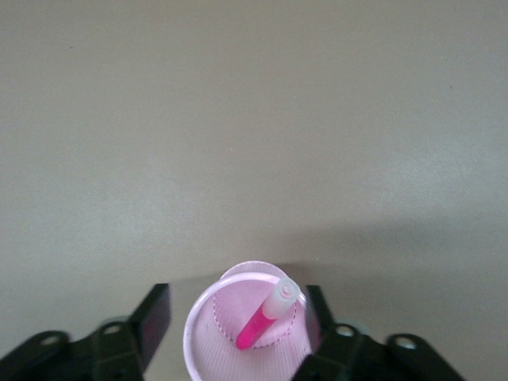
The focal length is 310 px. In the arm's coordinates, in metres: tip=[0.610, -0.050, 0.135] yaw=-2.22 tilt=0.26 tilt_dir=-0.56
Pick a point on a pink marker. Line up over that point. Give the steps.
Pink marker: at (268, 317)
Where the gripper would land: (249, 282)
Error right in the picture ≈ 0.017 m
Error up in the picture ≈ -0.015 m
Picture right, in the arm's axes = (cos(yaw), sin(yaw)) = (cos(-2.22), sin(-2.22)) = (-0.605, -0.797)
Picture up, in the arm's axes = (-sin(yaw), cos(yaw)) = (0.797, -0.605)
Move = error right · picture right + error up · picture up = 0.017 · (-0.605, -0.797) + (-0.015) · (0.797, -0.605) = (-0.022, -0.004) m
Target = tip + move = (0.610, -0.050) + (-0.022, -0.004) = (0.588, -0.054) m
Distance to move = √((-0.022)² + (-0.004)²) = 0.022 m
Lined up to begin with (within 0.02 m)? 0.022 ≥ 0.02, so no
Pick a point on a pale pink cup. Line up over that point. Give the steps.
Pale pink cup: at (203, 361)
Where the gripper would land: (249, 282)
Error right in the picture ≈ -0.030 m
Error up in the picture ≈ -0.047 m
Picture right, in the arm's axes = (cos(yaw), sin(yaw)) = (cos(-2.22), sin(-2.22)) = (-0.605, -0.797)
Picture up, in the arm's axes = (-sin(yaw), cos(yaw)) = (0.797, -0.605)
Move = error right · picture right + error up · picture up = -0.030 · (-0.605, -0.797) + (-0.047) · (0.797, -0.605) = (-0.019, 0.052) m
Target = tip + move = (0.610, -0.050) + (-0.019, 0.052) = (0.591, 0.002) m
Distance to move = √((-0.019)² + 0.052²) = 0.055 m
Lined up to begin with (within 0.02 m)? 0.055 ≥ 0.02, so no
